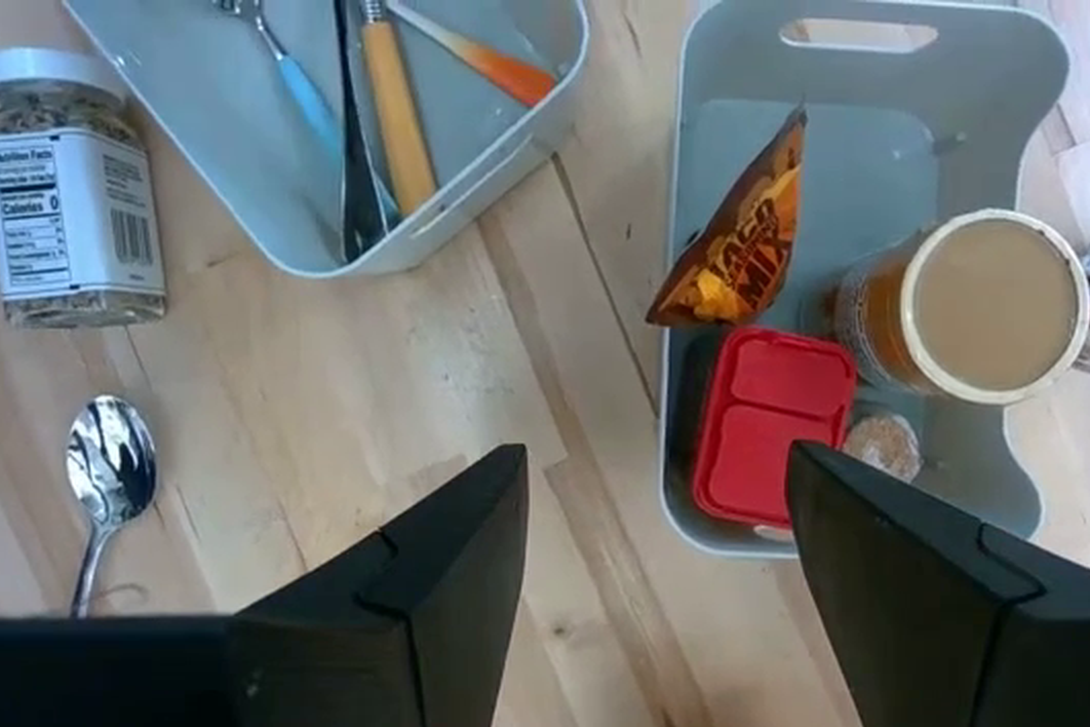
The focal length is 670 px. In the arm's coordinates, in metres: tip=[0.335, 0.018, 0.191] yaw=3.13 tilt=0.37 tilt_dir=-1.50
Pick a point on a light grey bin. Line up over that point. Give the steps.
Light grey bin: at (1023, 124)
Going straight down, the gripper lands at: (642, 410)
Offset right in the picture ≈ 0.143 m
Offset up in the picture ≈ 0.113 m
Picture right, in the arm's axes = (cos(yaw), sin(yaw)) = (cos(3.13), sin(3.13)) = (-1.000, 0.012)
Picture up, in the arm's axes = (-sin(yaw), cos(yaw)) = (-0.012, -1.000)
Move = offset right * picture right + offset up * picture up = 0.143 * (-1.000, 0.012) + 0.113 * (-0.012, -1.000) = (-0.144, -0.111) m
Goal = tip + move = (0.335, 0.018) + (-0.144, -0.111) = (0.191, -0.093) m
Length of the move = sqrt((-0.144)^2 + (-0.111)^2) = 0.182 m
Lined up to begin with (within 0.02 m)? 0.182 >= 0.02, so no
